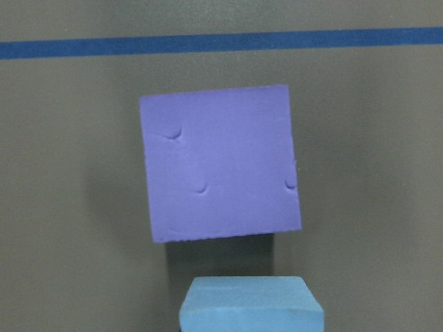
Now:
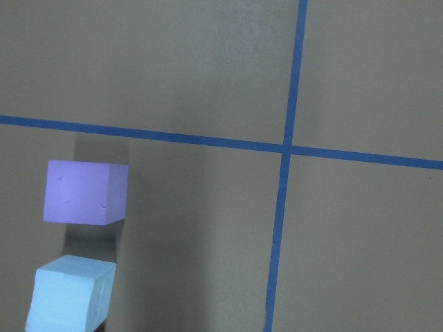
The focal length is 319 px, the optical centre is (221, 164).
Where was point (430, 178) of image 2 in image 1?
out of view
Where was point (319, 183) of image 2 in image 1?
out of view
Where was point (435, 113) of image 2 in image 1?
out of view
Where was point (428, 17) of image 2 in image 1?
out of view
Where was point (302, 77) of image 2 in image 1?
out of view
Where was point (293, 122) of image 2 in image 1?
out of view
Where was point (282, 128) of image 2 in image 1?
out of view
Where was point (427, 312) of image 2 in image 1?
out of view
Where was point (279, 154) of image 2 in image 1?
out of view
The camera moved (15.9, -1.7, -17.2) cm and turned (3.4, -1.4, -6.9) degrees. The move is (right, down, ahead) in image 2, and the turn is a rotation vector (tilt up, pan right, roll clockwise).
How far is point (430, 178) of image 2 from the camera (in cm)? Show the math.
Match in image 1: out of view, so can't triangulate
Depth ≈ 35.7 cm
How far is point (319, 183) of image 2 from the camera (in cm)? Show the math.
Match in image 1: out of view, so can't triangulate
Depth ≈ 35.9 cm
